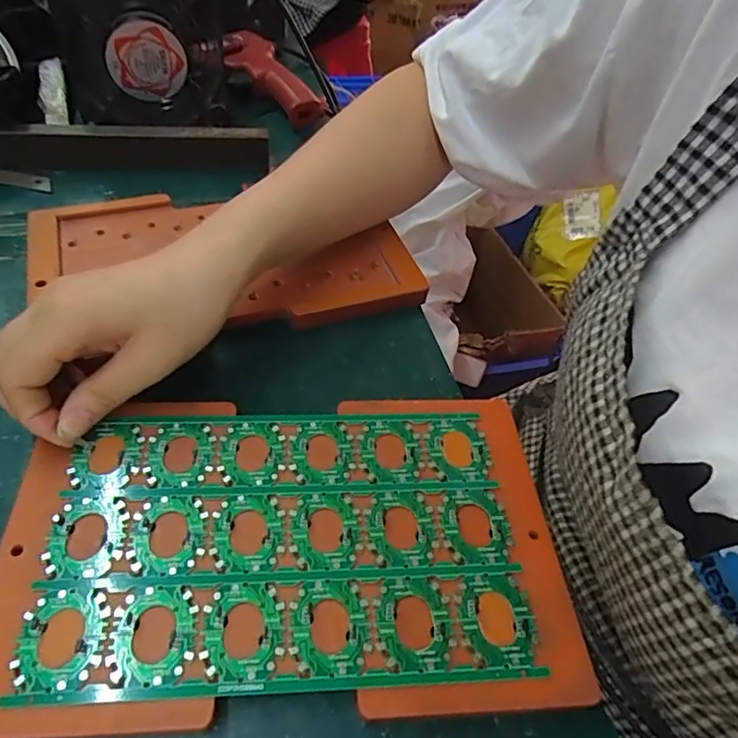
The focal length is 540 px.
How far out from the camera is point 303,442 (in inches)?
10.66

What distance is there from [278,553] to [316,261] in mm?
195

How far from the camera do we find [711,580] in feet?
0.634

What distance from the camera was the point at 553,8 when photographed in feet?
0.823

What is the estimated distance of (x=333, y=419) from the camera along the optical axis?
0.281m

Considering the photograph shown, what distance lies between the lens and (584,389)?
0.220 meters

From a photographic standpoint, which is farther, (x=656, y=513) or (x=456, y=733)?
(x=456, y=733)

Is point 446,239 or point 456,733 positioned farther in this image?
point 446,239

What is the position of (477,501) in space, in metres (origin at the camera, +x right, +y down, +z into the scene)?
(0.051, 0.062, 0.263)

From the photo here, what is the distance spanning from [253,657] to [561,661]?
12.1 centimetres

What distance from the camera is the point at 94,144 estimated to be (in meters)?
0.392

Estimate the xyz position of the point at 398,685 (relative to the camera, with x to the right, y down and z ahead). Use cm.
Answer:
(1.1, 11.9, 21.1)

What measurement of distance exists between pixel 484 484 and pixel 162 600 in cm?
15.2

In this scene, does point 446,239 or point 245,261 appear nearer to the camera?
point 245,261

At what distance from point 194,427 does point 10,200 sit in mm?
254

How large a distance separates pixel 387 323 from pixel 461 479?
0.405 ft

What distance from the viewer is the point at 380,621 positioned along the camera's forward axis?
8.82 inches

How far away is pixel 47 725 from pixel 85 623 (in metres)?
0.033

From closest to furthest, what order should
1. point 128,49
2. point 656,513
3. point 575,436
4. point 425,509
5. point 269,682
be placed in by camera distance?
point 656,513
point 269,682
point 575,436
point 425,509
point 128,49

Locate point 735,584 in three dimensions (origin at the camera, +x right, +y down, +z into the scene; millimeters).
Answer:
(118, 69, 186)

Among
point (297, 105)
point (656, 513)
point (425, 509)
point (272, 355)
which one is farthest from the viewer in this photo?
point (297, 105)

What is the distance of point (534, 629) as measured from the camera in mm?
230

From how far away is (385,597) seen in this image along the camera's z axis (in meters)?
0.230
